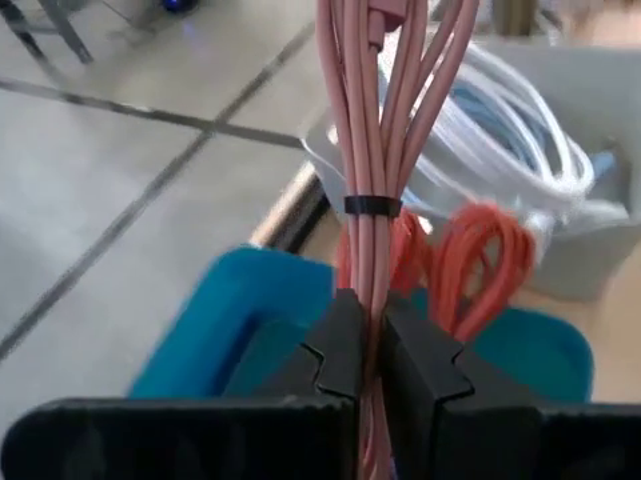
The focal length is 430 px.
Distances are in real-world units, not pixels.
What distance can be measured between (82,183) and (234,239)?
92.9cm

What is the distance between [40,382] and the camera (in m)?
1.339

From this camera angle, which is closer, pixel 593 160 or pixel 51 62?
pixel 593 160

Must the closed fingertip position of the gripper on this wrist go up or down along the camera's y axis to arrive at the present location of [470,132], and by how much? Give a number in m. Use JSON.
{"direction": "up", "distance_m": 0.069}

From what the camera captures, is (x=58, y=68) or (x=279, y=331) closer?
(x=279, y=331)

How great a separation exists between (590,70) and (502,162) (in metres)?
0.129

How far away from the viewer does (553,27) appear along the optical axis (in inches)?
16.08

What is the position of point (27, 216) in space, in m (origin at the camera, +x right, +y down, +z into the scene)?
(-1.273, -0.101, 1.890)

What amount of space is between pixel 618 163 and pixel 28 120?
2.939 m

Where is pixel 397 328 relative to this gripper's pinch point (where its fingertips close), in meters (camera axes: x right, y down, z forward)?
(0.002, -0.003, -0.027)

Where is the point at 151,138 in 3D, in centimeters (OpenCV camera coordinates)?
(-80.2, -48.5, 207.1)

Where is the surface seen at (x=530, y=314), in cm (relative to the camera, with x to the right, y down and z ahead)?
(9.0, 3.2, 18.2)

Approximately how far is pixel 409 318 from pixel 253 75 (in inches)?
93.18

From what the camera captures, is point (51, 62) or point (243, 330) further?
point (51, 62)

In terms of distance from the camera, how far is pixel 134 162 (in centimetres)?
197.6

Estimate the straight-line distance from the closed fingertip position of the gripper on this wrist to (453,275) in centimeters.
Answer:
8.5

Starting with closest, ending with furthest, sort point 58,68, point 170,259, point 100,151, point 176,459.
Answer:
point 176,459 → point 170,259 → point 100,151 → point 58,68

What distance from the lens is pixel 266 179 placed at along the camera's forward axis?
168.5 centimetres

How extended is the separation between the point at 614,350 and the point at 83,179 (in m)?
2.164

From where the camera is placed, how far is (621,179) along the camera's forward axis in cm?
27.8

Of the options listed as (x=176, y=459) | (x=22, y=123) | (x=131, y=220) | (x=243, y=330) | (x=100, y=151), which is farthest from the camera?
(x=22, y=123)

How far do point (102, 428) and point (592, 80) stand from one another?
1.046ft

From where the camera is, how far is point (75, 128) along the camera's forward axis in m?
2.304

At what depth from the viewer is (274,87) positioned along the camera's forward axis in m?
2.130

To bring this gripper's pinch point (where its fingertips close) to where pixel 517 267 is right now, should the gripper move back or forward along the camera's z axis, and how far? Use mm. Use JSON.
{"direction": "forward", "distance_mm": 63}

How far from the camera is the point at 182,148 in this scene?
1955 millimetres

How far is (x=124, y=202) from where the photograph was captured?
1.802 metres
